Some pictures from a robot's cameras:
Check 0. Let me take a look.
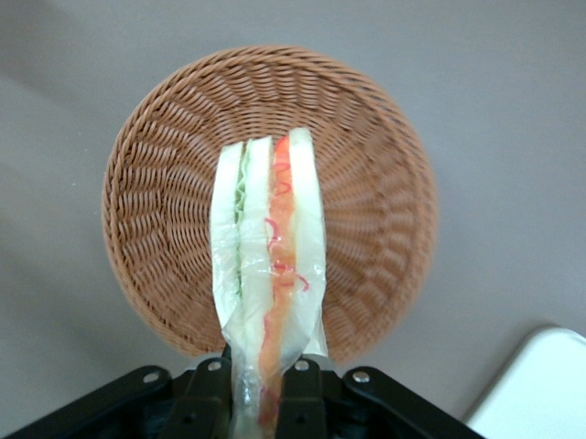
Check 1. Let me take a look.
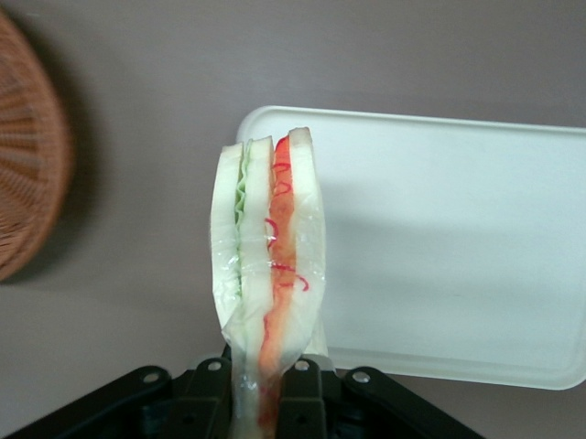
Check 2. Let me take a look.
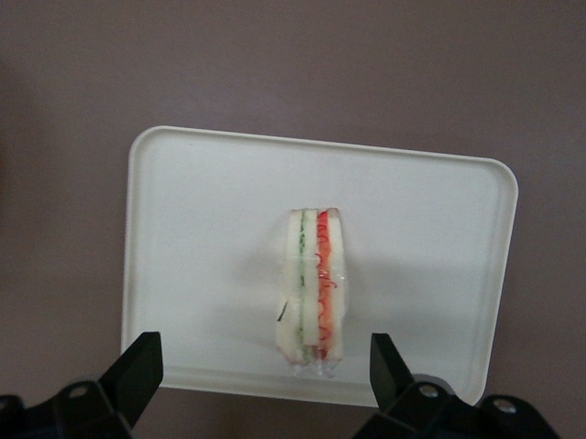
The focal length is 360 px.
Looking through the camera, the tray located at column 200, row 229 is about 35.3 cm away.
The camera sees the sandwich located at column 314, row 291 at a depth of 29.4 cm.
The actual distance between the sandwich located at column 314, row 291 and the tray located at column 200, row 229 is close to 13.5 cm.
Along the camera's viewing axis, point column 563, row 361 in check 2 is 36.7 cm out.
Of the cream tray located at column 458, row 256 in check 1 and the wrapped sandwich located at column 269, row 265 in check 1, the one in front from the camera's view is the wrapped sandwich.
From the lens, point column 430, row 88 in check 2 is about 33.9 cm away.
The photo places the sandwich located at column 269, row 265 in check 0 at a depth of 13.4 cm.
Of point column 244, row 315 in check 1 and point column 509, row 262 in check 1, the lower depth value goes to point column 244, row 315 in check 1.
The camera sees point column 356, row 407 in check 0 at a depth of 10.3 cm.
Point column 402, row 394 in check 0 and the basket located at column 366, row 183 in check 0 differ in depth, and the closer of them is point column 402, row 394 in check 0.
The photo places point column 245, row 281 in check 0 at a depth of 13.3 cm.
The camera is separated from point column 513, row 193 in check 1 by 34.3 cm.
